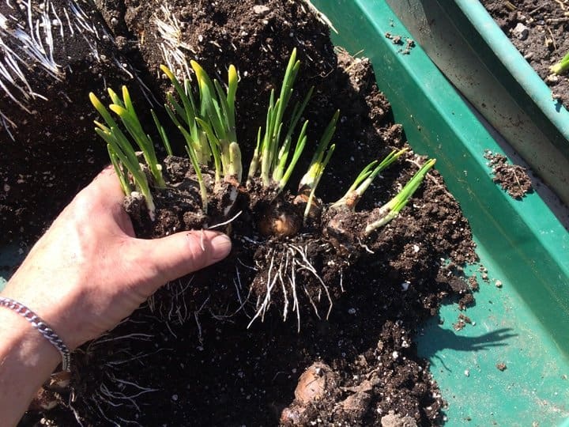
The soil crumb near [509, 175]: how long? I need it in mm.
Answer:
41 millimeters
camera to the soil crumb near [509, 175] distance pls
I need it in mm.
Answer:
511 millimeters
